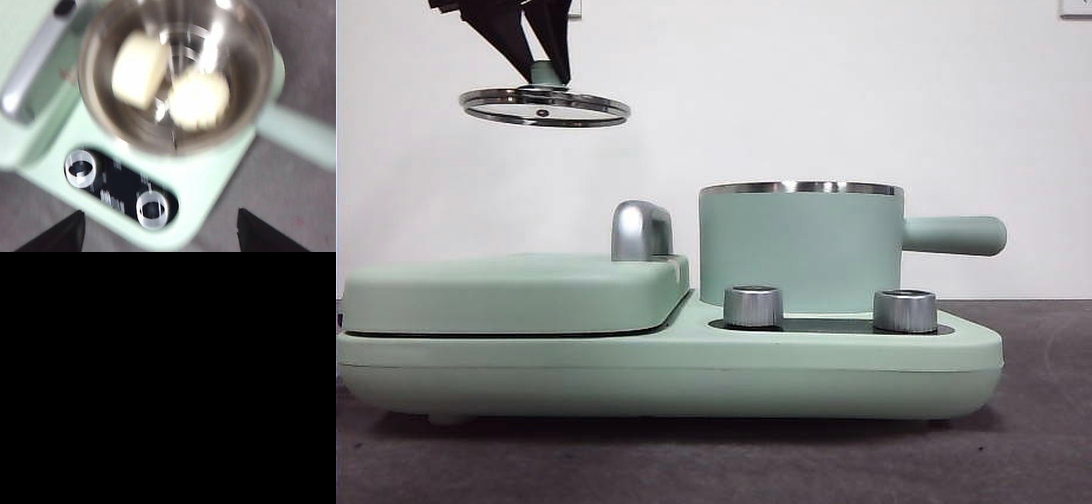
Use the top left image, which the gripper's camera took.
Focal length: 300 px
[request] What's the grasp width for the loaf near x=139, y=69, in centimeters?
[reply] About 4.5cm across.
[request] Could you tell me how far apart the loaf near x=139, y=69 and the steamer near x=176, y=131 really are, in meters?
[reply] About 0.062m apart.
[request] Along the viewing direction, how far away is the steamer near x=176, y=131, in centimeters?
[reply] Maybe 26.3cm.
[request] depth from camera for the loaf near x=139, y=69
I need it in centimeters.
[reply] Looks like 26.0cm.
